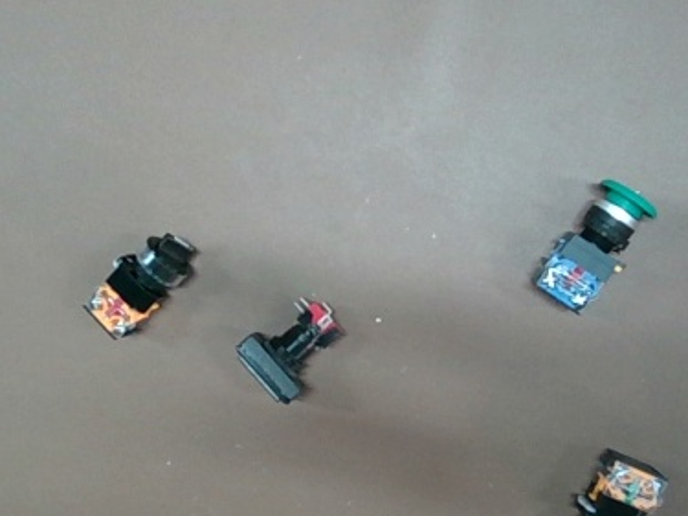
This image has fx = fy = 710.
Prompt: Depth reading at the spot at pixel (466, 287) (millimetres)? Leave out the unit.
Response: 465

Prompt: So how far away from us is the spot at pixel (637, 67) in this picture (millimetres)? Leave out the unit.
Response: 448

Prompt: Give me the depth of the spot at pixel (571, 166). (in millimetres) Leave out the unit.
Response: 455

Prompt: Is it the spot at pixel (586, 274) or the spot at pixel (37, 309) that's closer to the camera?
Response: spot at pixel (586, 274)

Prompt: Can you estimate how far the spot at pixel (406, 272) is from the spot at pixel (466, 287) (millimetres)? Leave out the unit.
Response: 40

